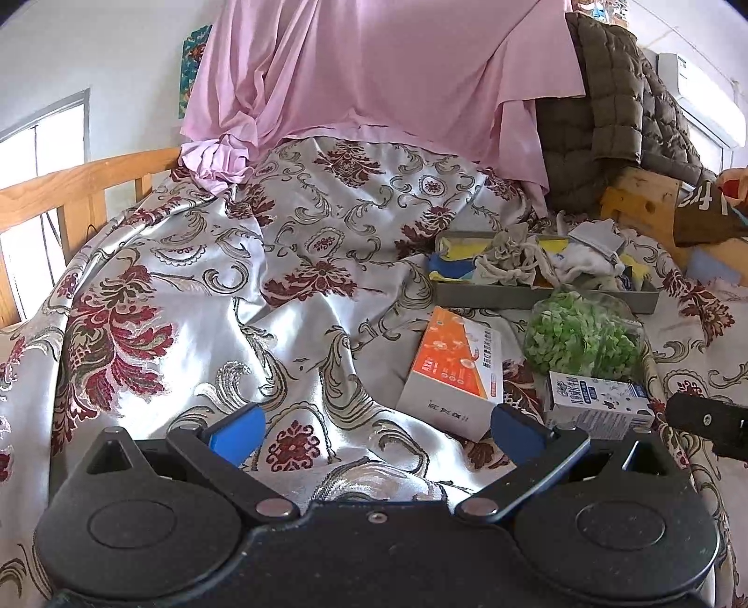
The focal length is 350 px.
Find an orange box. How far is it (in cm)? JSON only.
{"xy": [455, 369], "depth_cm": 27.4}
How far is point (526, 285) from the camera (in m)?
0.434
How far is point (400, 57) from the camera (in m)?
0.885
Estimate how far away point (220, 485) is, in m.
0.065
